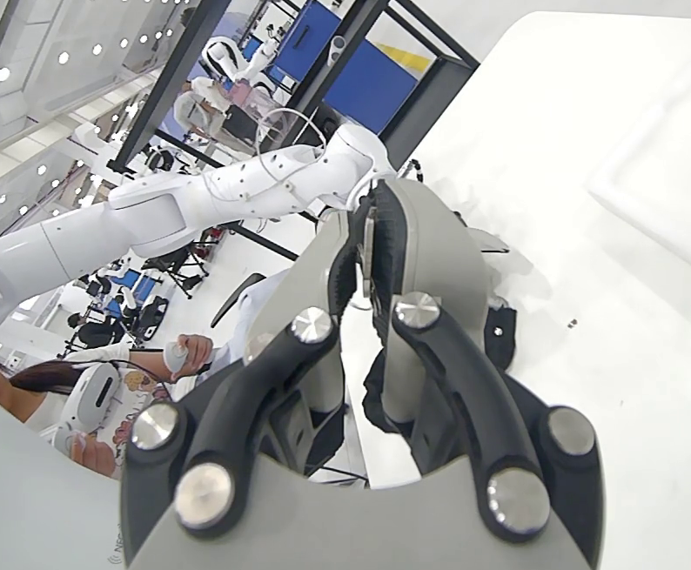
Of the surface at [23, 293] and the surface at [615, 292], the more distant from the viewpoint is the surface at [23, 293].
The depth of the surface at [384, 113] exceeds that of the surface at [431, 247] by 2.157 meters.
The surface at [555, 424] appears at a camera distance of 0.072 meters.
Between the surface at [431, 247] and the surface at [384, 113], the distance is 2.374 meters.
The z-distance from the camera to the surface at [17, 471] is 0.404 meters.
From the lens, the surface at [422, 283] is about 0.100 meters away.
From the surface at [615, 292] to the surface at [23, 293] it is 0.659 meters.
